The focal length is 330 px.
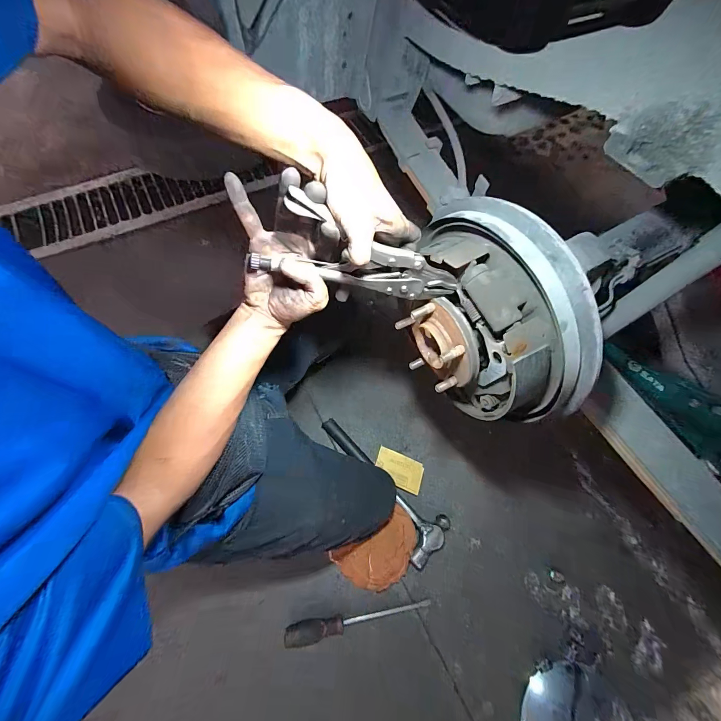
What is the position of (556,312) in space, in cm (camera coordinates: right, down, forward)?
(19.6, -4.8, 32.9)

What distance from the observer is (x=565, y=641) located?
633 millimetres

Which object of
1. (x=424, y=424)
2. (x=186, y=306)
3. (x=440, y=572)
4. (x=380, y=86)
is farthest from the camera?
(x=186, y=306)

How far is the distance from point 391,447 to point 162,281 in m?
0.785

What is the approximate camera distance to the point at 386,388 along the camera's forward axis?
2.929ft

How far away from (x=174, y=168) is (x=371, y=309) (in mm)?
1014

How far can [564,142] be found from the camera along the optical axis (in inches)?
52.74

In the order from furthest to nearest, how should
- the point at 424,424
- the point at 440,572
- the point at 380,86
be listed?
the point at 424,424 > the point at 440,572 > the point at 380,86

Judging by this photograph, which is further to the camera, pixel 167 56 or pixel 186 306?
pixel 186 306

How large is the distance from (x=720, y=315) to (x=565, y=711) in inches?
34.67

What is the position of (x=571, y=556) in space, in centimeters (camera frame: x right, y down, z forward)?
(45.5, 42.5, 71.3)

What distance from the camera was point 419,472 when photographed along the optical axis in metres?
0.767

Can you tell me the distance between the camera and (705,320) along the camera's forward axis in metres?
0.772

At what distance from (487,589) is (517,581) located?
6.8cm

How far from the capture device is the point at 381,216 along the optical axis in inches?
11.88

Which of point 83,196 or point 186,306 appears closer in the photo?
point 186,306

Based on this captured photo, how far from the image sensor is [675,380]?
31.19 inches

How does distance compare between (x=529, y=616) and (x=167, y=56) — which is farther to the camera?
(x=529, y=616)

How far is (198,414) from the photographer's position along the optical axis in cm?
35.3

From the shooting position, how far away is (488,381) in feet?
1.375

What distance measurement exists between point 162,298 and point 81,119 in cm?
87.4

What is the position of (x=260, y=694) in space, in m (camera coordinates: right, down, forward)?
(-0.135, 0.448, 0.442)

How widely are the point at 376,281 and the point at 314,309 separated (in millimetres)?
78
